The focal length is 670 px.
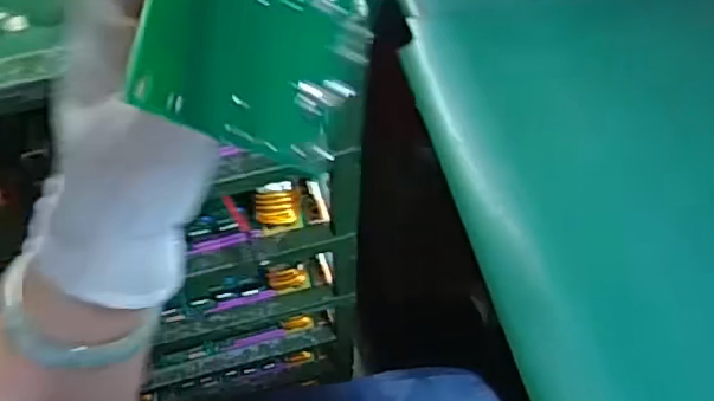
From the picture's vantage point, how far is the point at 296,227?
55.7 centimetres

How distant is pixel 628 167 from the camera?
0.60 m

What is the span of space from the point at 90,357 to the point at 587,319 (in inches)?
15.53

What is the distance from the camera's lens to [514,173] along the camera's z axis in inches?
23.61

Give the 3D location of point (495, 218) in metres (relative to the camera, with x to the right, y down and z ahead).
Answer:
(0.120, 0.016, 0.579)

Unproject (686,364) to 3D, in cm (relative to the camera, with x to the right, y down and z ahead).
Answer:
(27.2, 13.7, 54.6)

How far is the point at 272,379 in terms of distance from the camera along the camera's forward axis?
2.810 feet

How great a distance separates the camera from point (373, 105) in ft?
3.09

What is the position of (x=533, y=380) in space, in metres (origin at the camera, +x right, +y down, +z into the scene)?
(0.137, 0.140, 0.513)

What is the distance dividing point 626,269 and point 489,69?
8.77 inches

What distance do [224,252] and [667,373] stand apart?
1.240ft

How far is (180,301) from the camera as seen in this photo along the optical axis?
0.64 m

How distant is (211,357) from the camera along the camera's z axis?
2.443 ft

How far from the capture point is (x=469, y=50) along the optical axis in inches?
25.66

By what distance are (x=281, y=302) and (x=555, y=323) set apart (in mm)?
265

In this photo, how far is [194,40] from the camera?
0.15 meters
